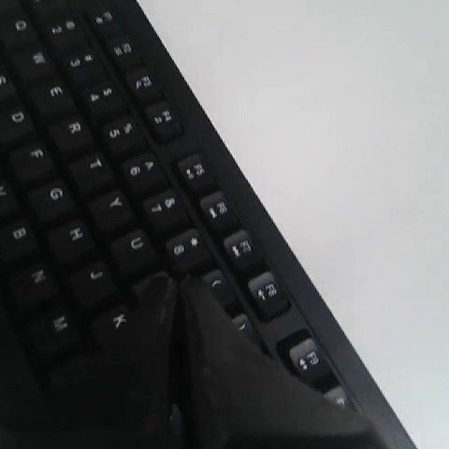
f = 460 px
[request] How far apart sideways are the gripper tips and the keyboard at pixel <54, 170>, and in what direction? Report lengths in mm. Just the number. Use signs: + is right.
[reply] -47
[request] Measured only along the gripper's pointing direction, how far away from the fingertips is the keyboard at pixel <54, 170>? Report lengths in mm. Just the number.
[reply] 78
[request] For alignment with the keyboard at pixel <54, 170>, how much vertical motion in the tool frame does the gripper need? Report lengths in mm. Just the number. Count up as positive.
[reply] 22
